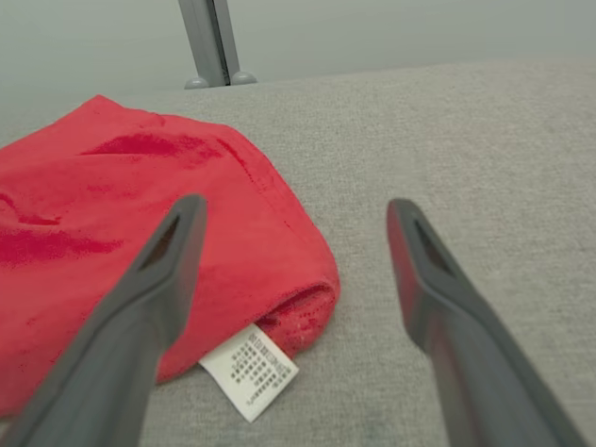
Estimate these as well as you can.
### Which is closer to where the photo was taken from, pixel (x=326, y=108) or pixel (x=408, y=172)?
Pixel (x=408, y=172).

### Work out how far pixel (x=549, y=121) is from pixel (x=408, y=172).
11.1 cm.

### Pixel (x=395, y=9) — depth?
60.7 cm.

### Tell me the distance from the viewpoint to pixel (x=264, y=105).
34.9 cm.

